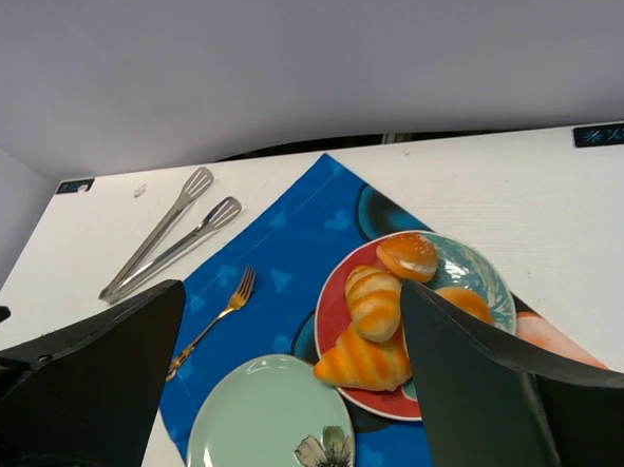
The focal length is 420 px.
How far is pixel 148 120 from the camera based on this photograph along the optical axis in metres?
0.724

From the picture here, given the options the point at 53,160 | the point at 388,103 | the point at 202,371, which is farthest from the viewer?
the point at 53,160

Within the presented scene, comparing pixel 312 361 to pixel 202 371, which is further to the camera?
pixel 202 371

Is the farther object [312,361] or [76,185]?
[76,185]

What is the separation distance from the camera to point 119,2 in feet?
1.753

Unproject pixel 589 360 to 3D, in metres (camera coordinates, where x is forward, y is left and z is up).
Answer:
(0.380, -0.259, -0.118)

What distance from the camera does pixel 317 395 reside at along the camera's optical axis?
452 millimetres

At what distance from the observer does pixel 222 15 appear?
1.707ft

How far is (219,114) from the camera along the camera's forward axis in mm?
683

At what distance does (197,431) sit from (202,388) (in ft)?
0.190

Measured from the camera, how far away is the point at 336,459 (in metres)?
0.414

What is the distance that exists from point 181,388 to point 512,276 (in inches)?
17.02

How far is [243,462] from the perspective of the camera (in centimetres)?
45.0

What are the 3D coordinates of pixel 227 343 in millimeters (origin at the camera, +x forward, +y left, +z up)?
(544, 112, -146)

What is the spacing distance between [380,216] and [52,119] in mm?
635

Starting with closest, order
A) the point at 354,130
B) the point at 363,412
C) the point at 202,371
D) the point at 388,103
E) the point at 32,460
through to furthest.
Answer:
the point at 32,460, the point at 363,412, the point at 202,371, the point at 388,103, the point at 354,130

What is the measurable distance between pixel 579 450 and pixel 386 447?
15.71 inches

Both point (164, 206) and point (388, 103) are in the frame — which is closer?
point (388, 103)

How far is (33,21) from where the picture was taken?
584mm

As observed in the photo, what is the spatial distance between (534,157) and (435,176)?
123mm

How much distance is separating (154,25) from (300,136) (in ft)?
0.861

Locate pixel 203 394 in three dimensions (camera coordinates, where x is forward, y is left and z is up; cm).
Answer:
(51.7, 13.8, -20.5)

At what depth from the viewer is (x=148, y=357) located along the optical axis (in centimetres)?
11.5
